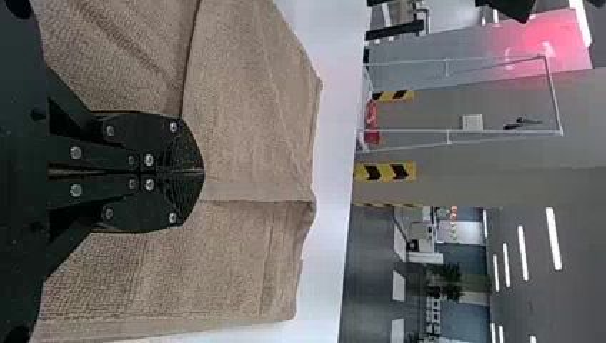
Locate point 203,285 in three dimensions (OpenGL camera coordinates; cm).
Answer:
(-8.1, -9.0, -24.2)

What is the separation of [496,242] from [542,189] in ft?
35.136

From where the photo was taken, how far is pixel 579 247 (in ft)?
14.212

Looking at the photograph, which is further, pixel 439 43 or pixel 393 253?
pixel 393 253

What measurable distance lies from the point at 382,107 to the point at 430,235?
701.2 cm

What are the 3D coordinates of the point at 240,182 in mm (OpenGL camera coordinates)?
(-61, -11, -285)

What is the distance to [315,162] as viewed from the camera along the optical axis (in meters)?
0.468

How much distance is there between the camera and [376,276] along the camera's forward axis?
4787 millimetres

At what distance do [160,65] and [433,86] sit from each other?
243.8 centimetres

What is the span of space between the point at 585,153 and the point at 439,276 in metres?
13.521

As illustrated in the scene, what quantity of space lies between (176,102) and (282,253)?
19.3 centimetres

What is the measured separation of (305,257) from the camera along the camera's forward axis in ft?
1.407

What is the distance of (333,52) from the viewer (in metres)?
0.565

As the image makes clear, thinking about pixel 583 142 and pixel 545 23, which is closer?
pixel 583 142

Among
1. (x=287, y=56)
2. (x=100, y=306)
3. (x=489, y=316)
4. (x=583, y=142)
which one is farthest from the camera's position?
(x=489, y=316)

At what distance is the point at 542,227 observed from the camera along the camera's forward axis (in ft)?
19.655

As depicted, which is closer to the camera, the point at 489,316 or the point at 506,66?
the point at 506,66

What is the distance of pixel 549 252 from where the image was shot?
5564mm

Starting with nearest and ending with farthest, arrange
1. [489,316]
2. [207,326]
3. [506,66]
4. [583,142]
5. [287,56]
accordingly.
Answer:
[207,326], [287,56], [583,142], [506,66], [489,316]

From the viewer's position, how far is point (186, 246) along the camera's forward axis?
0.752 feet

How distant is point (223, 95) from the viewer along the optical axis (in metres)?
0.268

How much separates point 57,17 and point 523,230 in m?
9.069

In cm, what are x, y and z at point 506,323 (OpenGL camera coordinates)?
(611.6, -472.1, -944.3)
